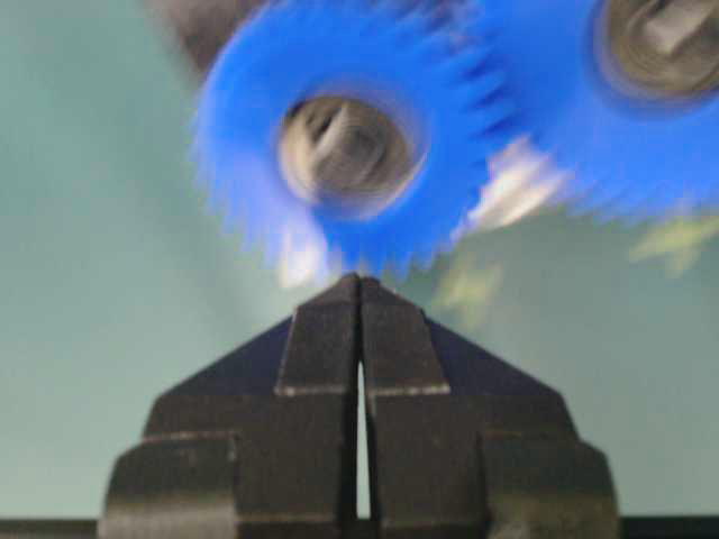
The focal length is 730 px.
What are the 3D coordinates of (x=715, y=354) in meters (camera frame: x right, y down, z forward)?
(0.125, 0.026, 0.254)

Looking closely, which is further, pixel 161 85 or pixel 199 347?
pixel 199 347

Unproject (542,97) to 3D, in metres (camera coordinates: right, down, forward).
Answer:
(0.039, -0.038, 0.152)

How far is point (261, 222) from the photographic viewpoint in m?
0.161

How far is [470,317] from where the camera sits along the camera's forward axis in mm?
253

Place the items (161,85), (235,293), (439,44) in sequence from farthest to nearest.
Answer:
(235,293) → (161,85) → (439,44)

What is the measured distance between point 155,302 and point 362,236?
12.5 centimetres

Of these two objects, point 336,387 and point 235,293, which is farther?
point 235,293

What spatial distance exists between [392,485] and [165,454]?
2.5 cm

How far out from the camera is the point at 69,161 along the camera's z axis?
231 millimetres

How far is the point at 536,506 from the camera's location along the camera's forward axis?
78mm

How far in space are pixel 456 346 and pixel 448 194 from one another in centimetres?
5.1

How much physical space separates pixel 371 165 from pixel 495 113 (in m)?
0.027

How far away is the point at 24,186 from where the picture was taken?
0.779ft

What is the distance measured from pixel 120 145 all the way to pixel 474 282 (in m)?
0.122

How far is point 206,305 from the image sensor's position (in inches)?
10.16

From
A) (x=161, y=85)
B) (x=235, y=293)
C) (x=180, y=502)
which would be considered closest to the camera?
(x=180, y=502)

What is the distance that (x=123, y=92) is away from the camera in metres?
0.217

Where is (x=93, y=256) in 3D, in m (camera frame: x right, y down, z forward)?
(-0.089, -0.008, 0.250)

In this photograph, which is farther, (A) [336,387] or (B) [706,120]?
(B) [706,120]

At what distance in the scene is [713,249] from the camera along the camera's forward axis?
23.1 cm

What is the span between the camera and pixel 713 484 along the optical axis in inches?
11.30
